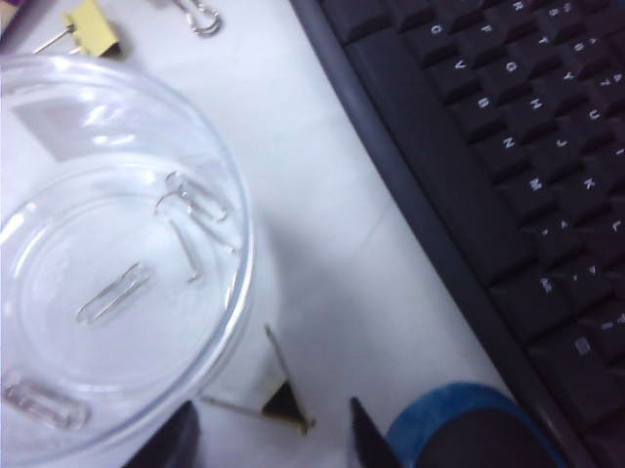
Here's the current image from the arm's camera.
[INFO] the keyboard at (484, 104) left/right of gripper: right
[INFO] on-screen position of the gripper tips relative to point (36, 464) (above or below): above
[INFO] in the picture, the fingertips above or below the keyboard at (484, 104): below
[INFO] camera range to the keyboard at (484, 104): 18 centimetres
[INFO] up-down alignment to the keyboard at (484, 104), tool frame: up: 3 centimetres
